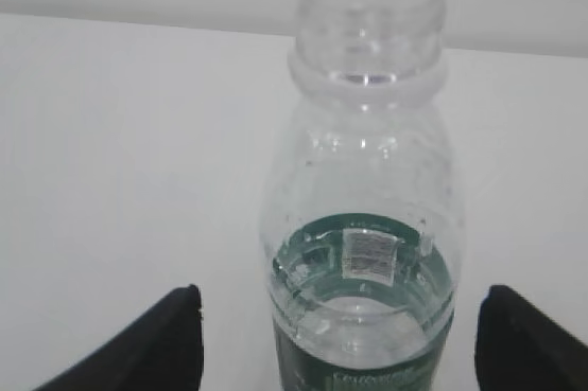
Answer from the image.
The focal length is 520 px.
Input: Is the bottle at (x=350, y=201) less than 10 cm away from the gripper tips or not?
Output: Nope.
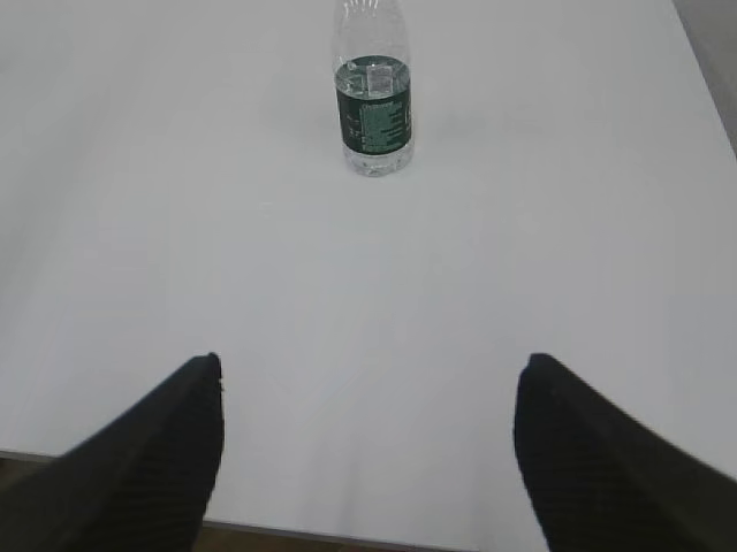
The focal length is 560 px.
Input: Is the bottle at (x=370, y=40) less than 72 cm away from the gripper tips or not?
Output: Yep.
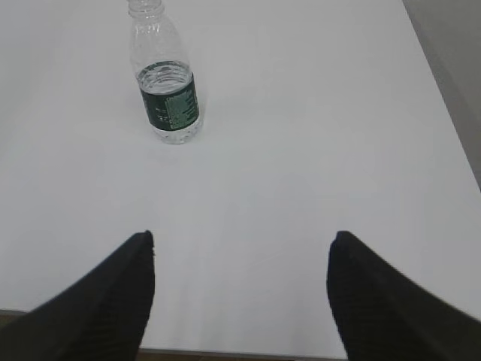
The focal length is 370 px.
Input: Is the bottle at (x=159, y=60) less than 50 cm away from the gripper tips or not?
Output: Yep.
